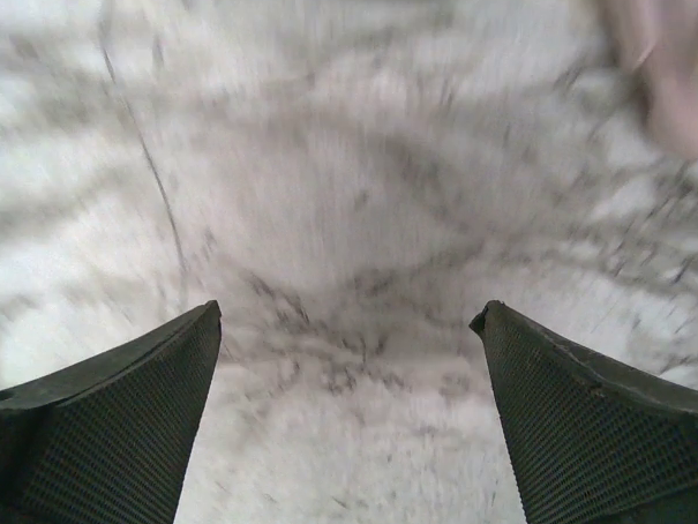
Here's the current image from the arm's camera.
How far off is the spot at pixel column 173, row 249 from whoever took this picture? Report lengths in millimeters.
232
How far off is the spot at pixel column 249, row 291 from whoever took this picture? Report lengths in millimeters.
226
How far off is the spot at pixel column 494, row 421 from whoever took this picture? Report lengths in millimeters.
209
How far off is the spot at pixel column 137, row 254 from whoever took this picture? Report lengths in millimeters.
231
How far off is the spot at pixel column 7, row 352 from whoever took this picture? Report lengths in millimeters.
218
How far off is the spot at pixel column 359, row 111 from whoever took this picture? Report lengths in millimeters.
254
